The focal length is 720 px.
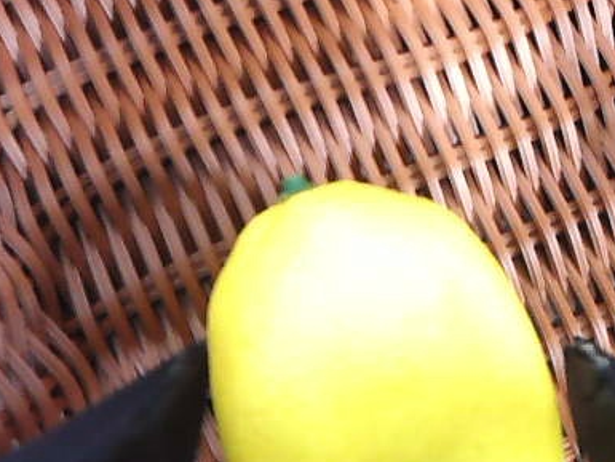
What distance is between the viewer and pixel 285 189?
156 mm

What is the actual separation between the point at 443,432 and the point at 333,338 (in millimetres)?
21

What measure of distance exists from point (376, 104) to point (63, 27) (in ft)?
0.222

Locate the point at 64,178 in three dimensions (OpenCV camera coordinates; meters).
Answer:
(-0.050, -0.011, 0.158)

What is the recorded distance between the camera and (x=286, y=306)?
106 millimetres

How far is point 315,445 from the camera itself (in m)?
0.104

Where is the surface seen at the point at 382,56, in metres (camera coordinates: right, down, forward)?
(0.017, -0.039, 0.160)

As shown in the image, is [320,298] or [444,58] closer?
[320,298]

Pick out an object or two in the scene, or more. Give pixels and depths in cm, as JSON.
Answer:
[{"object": "lemon", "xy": [387, 392], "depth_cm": 10.3}]

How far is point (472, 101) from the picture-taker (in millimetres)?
159

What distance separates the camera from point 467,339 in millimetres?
104

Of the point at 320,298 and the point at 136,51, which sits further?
the point at 136,51

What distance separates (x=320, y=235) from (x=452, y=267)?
0.020 meters

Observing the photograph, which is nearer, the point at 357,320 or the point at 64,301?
the point at 357,320

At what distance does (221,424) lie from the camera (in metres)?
0.114

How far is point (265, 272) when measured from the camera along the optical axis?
0.361 ft

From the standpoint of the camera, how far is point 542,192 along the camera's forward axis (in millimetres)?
160
